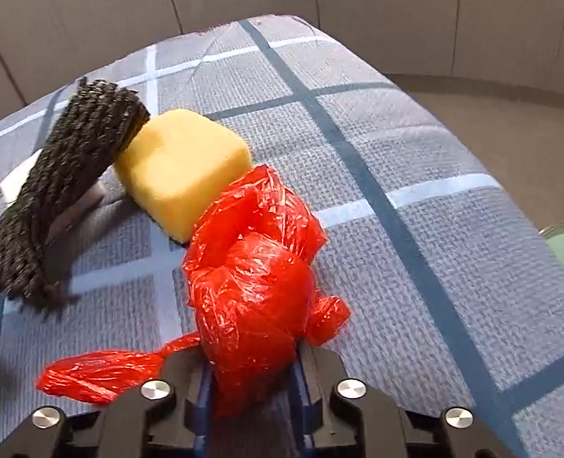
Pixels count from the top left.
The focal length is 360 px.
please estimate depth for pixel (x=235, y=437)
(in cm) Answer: 10.8
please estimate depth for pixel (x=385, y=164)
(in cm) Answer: 18.2
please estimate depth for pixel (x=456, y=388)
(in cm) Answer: 10.8
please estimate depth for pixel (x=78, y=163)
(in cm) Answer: 14.2
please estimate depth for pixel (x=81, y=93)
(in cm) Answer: 14.5
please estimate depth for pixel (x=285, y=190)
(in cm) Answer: 11.2
